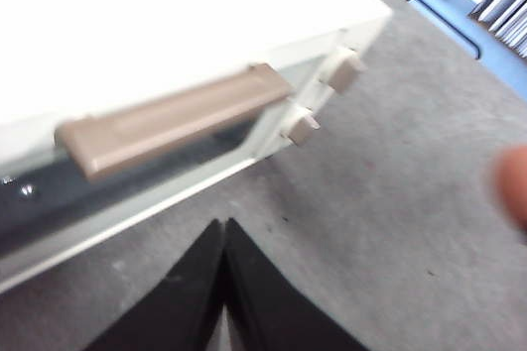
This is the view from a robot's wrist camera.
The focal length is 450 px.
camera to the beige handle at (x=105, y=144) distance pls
0.192 m
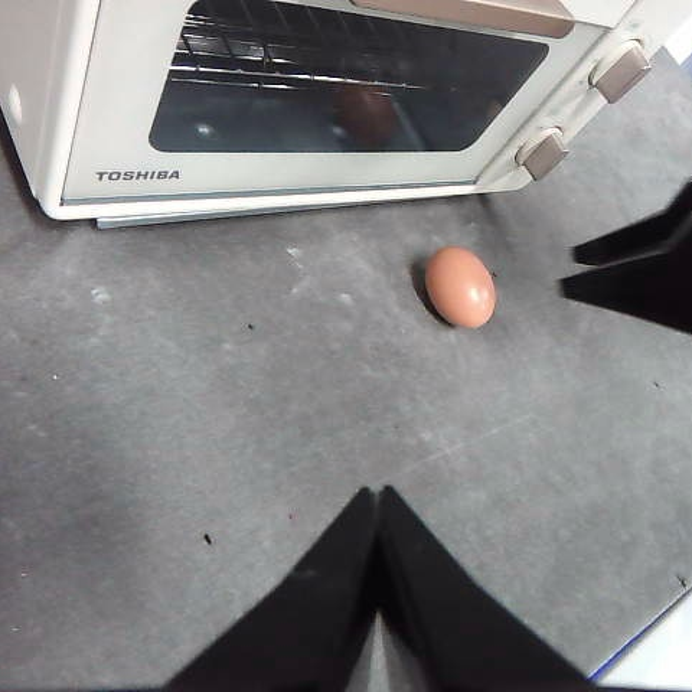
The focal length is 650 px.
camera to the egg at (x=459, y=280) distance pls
0.436 m
